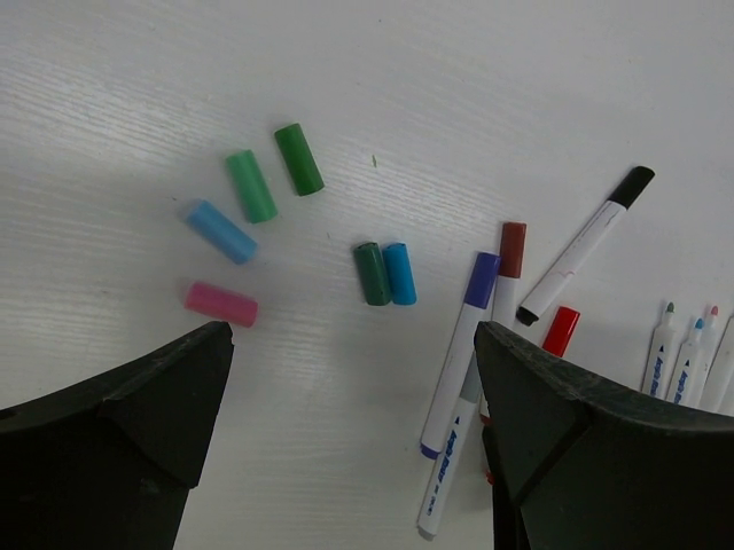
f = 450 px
1. Teleop check — nudging the hand 120 millimetres forward, would it still be short of the red cap at [513, 229]?
1: No
2: Yes
1
2. How much more forward travel do the fingers need to be level with the pink cap at [223, 304]?
1: 36 millimetres
2: 17 millimetres
1
3. Say whether the arm needs to shift left or right to align with the red cap at [513, 229].
1: right
2: left
1
4. The pink cap at [223, 304] right of the gripper?
1: No
2: Yes
1
